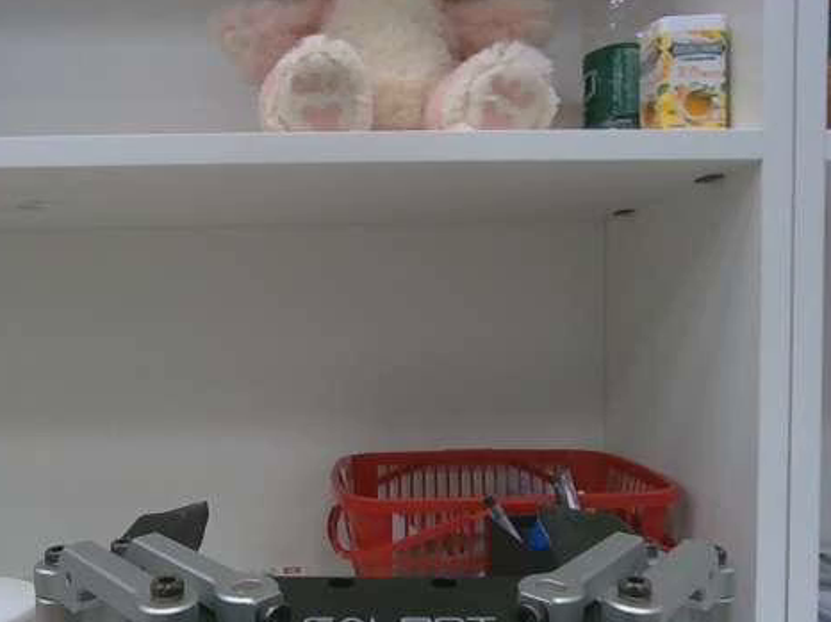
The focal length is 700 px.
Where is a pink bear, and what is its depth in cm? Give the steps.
Location: (387, 40)
Opposite edges: (221, 28), (550, 25)
Apparent size = √((550 − 221)² + (28 − 25)²) = 329 px
True size ≈ 24.2 cm
Depth = focal length × true size / apparent size = 700 × 24.2 / 329 = 51.5 cm
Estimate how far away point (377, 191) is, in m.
0.48
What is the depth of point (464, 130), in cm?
40.3
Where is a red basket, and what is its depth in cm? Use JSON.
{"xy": [411, 510], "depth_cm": 47.1}
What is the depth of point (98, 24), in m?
0.63
